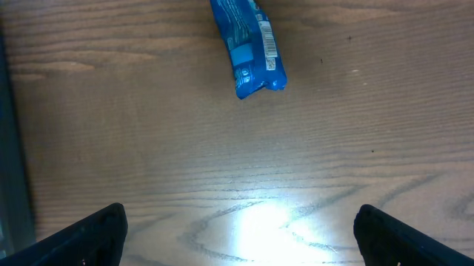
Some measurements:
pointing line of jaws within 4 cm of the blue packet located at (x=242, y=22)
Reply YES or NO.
NO
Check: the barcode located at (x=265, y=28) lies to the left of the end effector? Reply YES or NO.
NO
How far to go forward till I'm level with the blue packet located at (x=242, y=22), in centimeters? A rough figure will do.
About 19 cm along the axis.
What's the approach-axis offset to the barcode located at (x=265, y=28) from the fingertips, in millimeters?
Estimated 183 mm.
